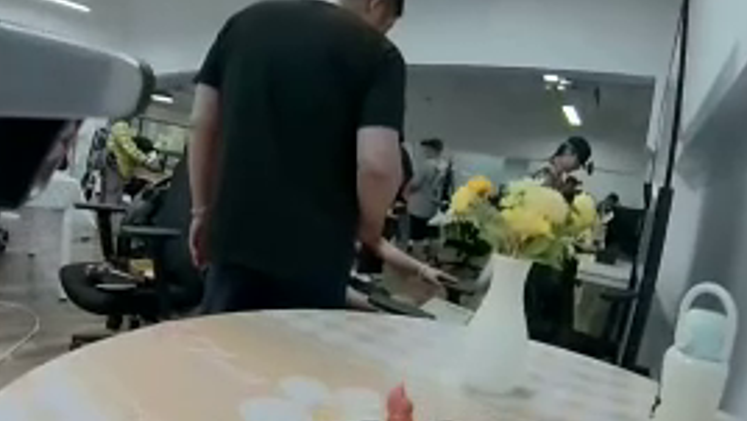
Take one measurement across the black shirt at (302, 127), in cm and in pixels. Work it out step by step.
True span ≈ 62.0 cm
Edges: (302, 1), (302, 280)
Span in pixels = 280 − 1 = 279 px
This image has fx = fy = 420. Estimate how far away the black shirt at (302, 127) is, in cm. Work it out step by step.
Distance from the camera = focal length × true span / span in pixels = 420 × 62.0 / 279 = 93.3 cm
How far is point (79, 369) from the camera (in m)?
0.427
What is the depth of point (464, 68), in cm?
353.1
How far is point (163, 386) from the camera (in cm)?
44.9
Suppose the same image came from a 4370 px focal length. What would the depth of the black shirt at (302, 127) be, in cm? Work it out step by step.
Distance from the camera = focal length × true span / span in pixels = 4370 × 62.0 / 279 = 971.1 cm
